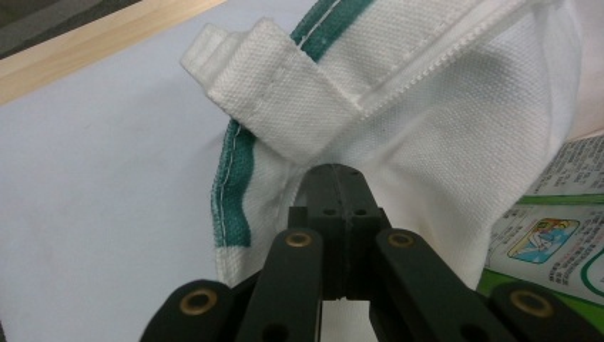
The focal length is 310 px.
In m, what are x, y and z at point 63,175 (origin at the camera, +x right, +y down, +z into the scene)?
(-0.175, 0.003, 0.224)

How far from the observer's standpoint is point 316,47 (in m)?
0.092

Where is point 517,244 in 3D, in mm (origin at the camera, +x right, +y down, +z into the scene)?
(94, 32, 133)

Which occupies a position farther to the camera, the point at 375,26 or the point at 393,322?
the point at 375,26

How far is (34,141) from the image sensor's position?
0.772 feet

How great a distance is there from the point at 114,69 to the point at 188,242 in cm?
16.7

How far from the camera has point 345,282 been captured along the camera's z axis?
8.2 cm

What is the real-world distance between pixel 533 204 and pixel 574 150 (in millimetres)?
38

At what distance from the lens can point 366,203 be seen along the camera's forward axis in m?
0.085

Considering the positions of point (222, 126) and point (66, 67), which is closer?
point (222, 126)

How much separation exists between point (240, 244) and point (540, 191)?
14.8 cm

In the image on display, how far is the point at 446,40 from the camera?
8.4cm

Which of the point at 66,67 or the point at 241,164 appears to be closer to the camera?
the point at 241,164

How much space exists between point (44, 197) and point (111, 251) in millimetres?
68

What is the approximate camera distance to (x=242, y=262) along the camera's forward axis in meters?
0.112

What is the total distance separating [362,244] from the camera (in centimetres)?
8.0

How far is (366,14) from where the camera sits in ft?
0.284

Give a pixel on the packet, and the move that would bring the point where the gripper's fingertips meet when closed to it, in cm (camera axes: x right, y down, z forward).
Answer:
(563, 235), offset (9.4, 1.8, 0.8)
